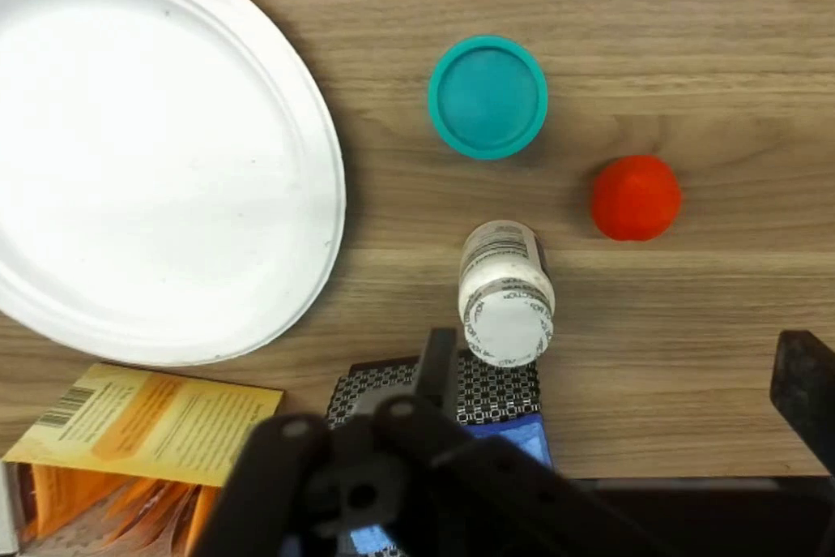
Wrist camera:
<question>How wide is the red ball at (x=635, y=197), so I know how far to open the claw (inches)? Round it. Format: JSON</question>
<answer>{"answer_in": 2}</answer>
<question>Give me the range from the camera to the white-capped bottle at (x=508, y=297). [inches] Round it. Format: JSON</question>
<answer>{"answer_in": 10}</answer>
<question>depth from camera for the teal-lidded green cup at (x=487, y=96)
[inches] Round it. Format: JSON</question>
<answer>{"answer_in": 10}</answer>
